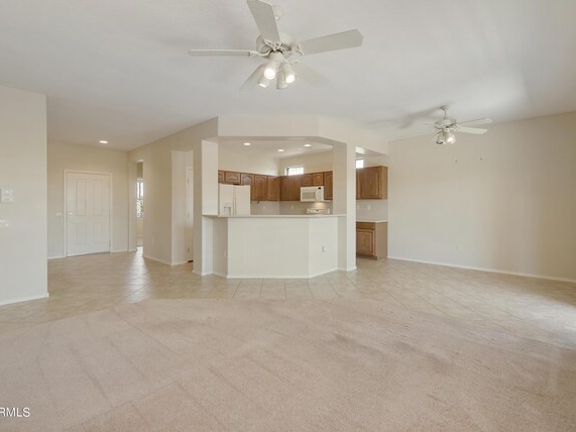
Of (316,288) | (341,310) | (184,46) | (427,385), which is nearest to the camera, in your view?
(427,385)

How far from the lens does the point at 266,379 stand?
2.00 meters

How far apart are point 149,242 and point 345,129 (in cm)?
507

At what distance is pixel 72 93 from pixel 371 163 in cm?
596

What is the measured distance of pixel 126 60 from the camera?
2887 mm

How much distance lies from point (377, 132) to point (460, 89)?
2.23 meters

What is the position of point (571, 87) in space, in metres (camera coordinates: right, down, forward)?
(3.56, -1.62, 3.73)

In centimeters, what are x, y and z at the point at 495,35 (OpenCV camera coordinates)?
(183, -159, 260)

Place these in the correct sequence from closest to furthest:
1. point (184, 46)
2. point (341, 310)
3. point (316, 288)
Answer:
point (184, 46) → point (341, 310) → point (316, 288)

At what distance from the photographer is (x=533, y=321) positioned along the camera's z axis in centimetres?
313

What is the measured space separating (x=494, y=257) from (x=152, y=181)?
7172 mm

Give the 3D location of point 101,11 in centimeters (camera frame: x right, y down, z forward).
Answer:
(-144, -157, 218)

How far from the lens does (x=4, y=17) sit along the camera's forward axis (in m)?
2.22

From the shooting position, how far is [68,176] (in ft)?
21.9

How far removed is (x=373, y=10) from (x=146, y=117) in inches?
154

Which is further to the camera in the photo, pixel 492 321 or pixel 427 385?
pixel 492 321

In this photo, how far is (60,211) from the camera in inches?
259

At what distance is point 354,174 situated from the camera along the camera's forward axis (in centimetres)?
559

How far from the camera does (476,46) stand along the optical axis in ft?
9.06

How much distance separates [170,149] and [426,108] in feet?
15.6

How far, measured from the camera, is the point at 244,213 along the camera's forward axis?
19.5ft

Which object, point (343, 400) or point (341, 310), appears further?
point (341, 310)
